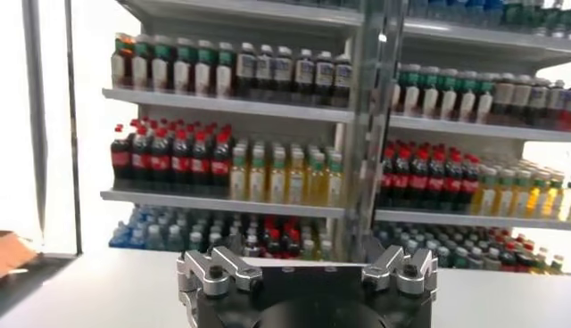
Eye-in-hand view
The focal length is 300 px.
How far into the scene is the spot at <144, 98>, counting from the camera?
Its depth is about 100 centimetres.
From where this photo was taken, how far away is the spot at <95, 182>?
Its depth is about 163 centimetres.
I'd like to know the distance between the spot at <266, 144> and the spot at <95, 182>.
Around 109 centimetres, point to point.
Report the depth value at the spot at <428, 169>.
114 centimetres.
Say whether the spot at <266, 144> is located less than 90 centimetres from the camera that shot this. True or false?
false
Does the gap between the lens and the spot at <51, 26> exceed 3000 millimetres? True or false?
false
